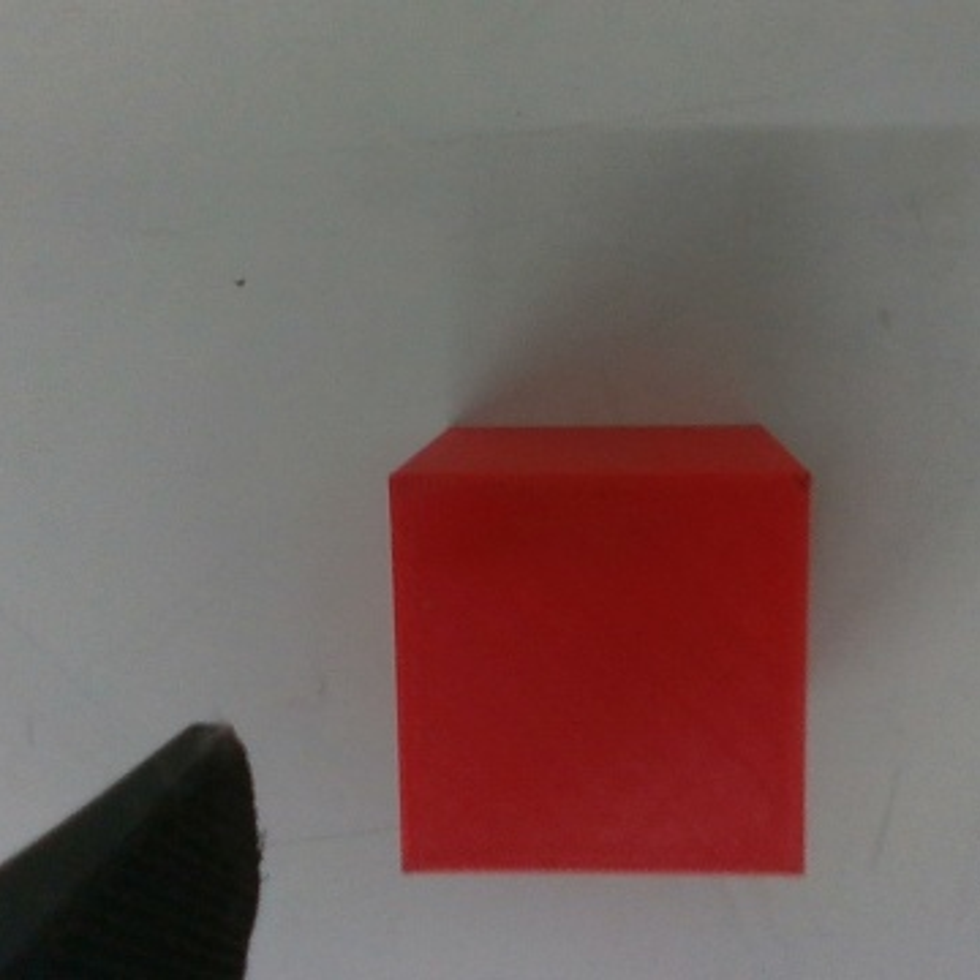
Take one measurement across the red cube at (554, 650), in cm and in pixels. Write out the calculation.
Real size ≈ 5.0 cm
Opposite edges: (396, 650), (807, 650)
Size in the image = 807 − 396 = 411 px
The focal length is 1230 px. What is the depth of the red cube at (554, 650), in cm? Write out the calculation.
Distance from the camera = focal length × real size ÷ size in the image = 1230 × 5.0 ÷ 411 = 15.0 cm
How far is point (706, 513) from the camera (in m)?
0.146
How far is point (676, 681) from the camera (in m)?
0.148
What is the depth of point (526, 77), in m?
0.184
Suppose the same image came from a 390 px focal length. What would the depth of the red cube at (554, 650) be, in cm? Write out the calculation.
Distance from the camera = focal length × real size ÷ size in the image = 390 × 5.0 ÷ 411 = 4.7 cm
